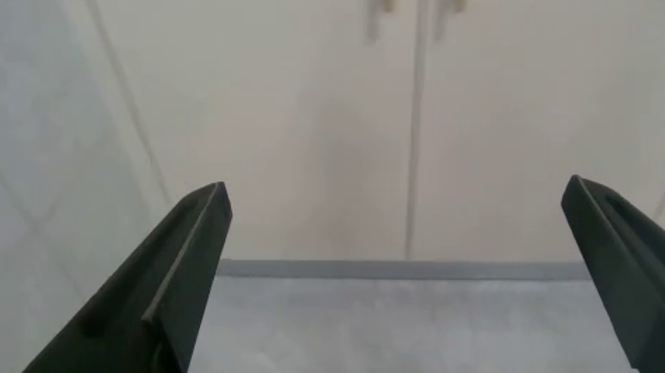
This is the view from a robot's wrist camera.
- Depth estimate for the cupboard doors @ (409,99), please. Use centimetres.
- 61.9 centimetres.
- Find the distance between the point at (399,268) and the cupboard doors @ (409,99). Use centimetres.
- 38.1 centimetres.
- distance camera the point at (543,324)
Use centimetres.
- 80.5 centimetres.
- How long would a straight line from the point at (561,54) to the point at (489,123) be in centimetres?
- 12.5 centimetres.
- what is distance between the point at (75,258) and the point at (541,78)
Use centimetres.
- 64.7 centimetres.
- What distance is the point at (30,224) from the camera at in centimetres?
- 52.7 centimetres.
